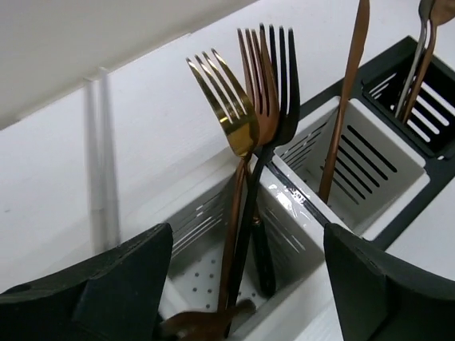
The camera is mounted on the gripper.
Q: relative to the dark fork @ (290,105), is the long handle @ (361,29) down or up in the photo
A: up
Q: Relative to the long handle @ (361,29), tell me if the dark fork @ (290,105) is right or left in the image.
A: left
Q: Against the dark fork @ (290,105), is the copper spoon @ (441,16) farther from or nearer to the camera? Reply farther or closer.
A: farther
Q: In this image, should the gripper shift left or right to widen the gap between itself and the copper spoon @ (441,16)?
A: left
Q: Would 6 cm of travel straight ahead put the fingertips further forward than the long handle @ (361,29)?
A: no
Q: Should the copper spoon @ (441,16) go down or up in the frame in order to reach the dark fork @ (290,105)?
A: down
